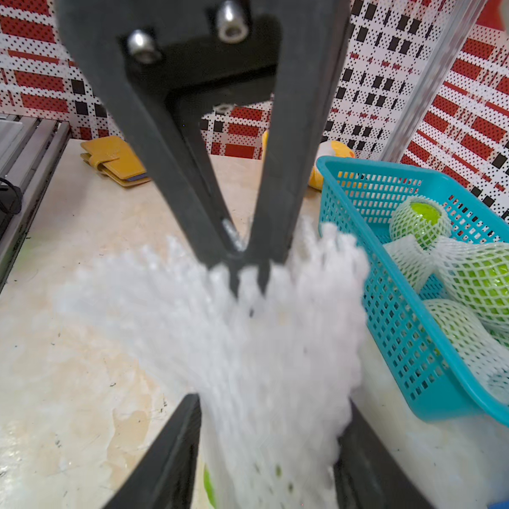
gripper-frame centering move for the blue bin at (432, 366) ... 149 mm right and 107 mm down
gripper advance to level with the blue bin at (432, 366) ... 118 mm
